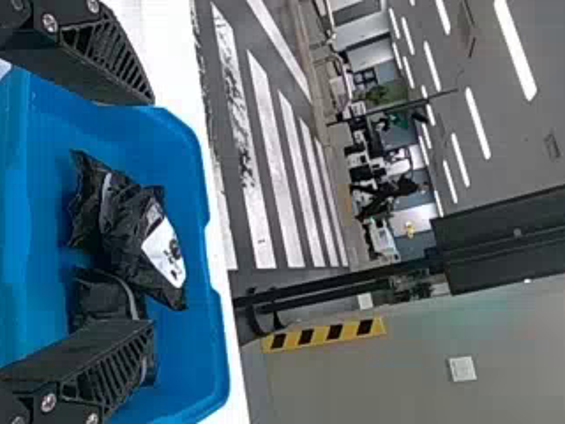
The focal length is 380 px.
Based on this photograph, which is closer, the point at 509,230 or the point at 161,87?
the point at 161,87

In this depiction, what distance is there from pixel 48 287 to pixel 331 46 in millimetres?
8205

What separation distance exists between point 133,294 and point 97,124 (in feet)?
0.605

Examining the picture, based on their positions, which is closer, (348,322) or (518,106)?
(348,322)

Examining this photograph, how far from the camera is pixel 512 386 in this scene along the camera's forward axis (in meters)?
2.021

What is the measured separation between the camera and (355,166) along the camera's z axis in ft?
27.436

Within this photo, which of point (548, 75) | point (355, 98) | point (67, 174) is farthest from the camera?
point (355, 98)

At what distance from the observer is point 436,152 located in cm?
789.9

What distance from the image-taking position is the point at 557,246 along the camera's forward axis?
1473 millimetres

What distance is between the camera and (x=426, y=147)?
7979 mm

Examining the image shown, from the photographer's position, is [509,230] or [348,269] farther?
[348,269]

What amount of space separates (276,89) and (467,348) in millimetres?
3509

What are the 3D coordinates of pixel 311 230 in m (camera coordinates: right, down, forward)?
(0.353, 0.222, 4.602)

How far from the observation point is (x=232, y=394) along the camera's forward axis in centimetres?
55.1

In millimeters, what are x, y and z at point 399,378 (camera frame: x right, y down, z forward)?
(685, 973, 2210)

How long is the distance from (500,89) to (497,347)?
4.016 metres

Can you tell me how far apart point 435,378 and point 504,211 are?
3.669 ft

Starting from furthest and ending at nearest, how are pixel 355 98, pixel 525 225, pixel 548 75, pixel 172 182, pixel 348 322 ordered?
1. pixel 355 98
2. pixel 548 75
3. pixel 348 322
4. pixel 525 225
5. pixel 172 182

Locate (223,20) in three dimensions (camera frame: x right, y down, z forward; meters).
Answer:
(-0.497, -1.619, 3.230)

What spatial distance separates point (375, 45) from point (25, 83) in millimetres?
8356

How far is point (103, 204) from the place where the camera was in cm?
35.0

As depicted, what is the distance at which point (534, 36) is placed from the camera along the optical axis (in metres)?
3.623

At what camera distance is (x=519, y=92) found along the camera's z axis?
14.097 ft
